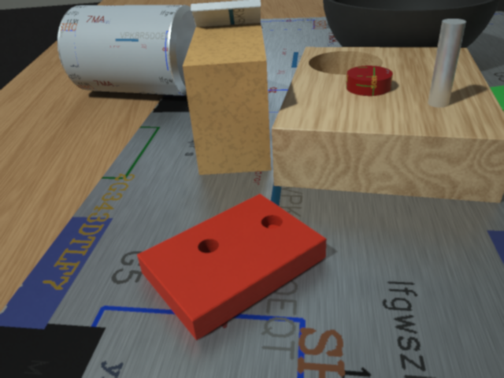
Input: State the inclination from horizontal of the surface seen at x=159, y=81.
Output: 66°.
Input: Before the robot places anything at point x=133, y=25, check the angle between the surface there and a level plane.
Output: 42°.
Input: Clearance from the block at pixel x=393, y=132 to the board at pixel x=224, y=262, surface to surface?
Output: 2.6 cm.
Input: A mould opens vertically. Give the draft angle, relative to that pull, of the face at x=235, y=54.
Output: 90°.
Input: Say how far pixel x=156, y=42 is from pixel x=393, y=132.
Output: 20.7 cm.
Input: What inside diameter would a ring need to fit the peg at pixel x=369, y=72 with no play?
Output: 2.8 cm.
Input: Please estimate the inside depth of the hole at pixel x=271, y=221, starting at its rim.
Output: 0.6 cm.
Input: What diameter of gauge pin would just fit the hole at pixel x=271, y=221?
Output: 1.1 cm.
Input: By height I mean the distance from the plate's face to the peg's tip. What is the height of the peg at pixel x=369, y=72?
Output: 1.0 cm.
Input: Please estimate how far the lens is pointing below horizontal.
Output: 34°.
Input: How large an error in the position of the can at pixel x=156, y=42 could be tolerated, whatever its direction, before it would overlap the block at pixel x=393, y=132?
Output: 9.5 cm.
